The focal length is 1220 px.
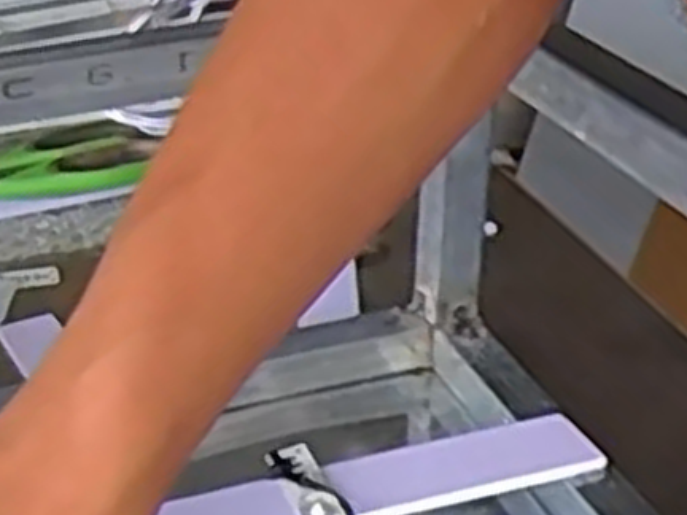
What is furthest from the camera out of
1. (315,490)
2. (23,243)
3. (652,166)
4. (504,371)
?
(23,243)

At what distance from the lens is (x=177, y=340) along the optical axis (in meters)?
0.28

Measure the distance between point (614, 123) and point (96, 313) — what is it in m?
0.16

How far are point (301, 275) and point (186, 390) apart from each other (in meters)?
0.04

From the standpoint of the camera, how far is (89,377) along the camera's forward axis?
0.27 meters

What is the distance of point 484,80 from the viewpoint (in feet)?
1.01

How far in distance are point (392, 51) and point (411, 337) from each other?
229 millimetres

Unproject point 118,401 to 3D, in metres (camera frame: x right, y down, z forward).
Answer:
(-0.050, 0.032, 0.270)

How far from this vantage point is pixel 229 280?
283 millimetres

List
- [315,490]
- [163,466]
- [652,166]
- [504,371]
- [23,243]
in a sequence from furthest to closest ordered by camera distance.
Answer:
[23,243]
[504,371]
[315,490]
[652,166]
[163,466]

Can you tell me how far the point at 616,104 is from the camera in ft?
1.18

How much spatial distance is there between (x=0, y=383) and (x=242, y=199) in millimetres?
219

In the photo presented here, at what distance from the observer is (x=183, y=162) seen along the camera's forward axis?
295 millimetres

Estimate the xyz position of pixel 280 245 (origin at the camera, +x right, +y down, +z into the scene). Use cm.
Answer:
(-1.5, -0.3, 29.0)

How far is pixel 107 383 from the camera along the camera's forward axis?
0.890ft

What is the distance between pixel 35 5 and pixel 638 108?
1.871 feet

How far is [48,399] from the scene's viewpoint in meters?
0.28

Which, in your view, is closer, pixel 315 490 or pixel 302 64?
pixel 302 64

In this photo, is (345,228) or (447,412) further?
(447,412)

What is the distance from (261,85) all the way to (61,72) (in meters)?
0.12

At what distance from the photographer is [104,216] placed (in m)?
0.62

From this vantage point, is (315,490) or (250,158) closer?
(250,158)

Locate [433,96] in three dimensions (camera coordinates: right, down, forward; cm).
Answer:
(2.1, -3.9, 30.0)
